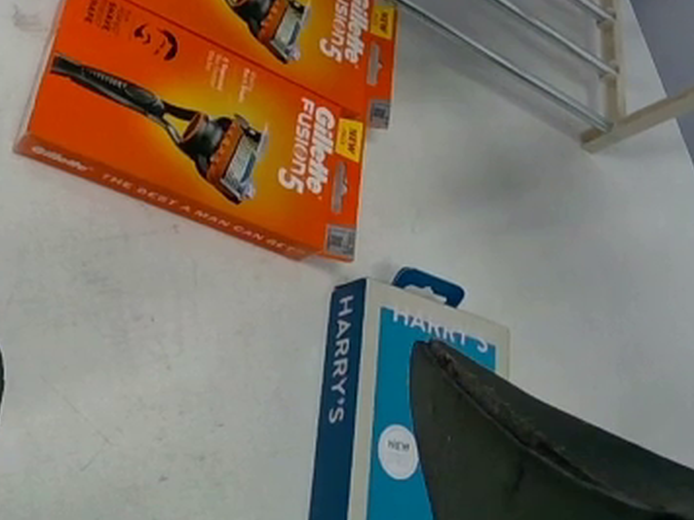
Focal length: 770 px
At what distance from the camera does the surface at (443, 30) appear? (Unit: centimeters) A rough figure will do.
Looks like 58 cm.
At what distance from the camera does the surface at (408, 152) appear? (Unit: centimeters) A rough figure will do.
Looks like 54 cm.
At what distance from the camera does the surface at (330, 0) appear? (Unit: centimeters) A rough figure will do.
Looks like 50 cm.
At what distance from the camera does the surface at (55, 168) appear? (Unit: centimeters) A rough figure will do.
Looks like 37 cm.
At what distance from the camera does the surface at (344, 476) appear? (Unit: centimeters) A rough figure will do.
Looks like 40 cm.
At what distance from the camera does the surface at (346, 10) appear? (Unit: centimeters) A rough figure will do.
Looks like 50 cm.
